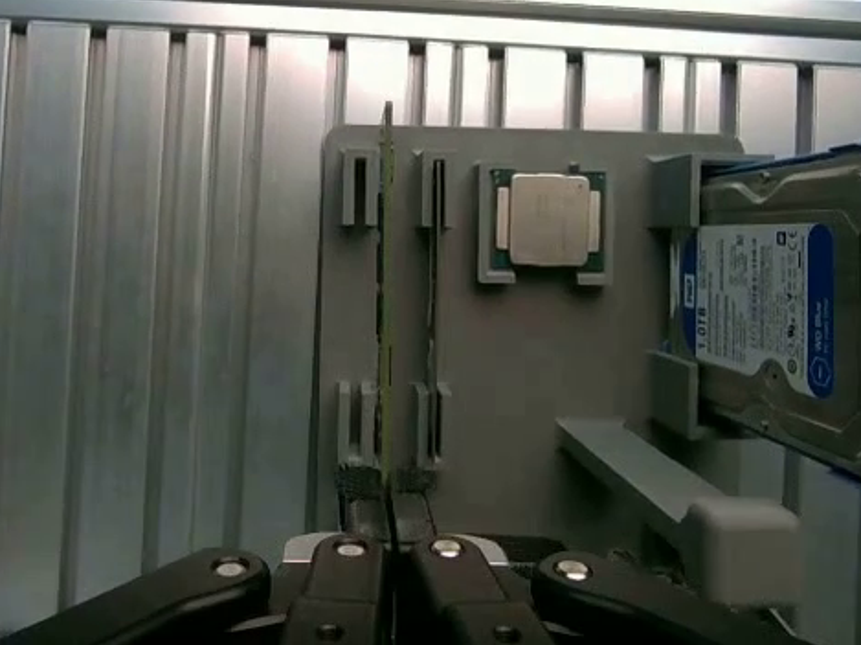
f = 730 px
<question>Grasp planning: width of the square silver processor chip at x=551, y=214? Answer in a sentence.</question>
<answer>To grasp the square silver processor chip at x=551, y=214, the gripper must open about 38 mm.</answer>
<question>What's the straight distance from the square silver processor chip at x=551, y=214 over to the hard drive at x=803, y=287? Answer in a sentence.</question>
<answer>The 3D distance between the square silver processor chip at x=551, y=214 and the hard drive at x=803, y=287 comes to 112 mm.</answer>
